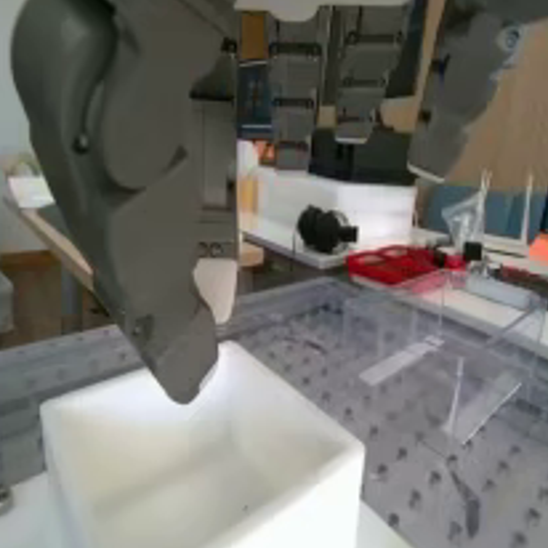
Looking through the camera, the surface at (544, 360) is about 23.7 in away.
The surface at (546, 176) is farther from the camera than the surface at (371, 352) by 79.5 in.
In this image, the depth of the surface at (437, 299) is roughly 15.1 in.
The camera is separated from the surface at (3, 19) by 119.6 in.
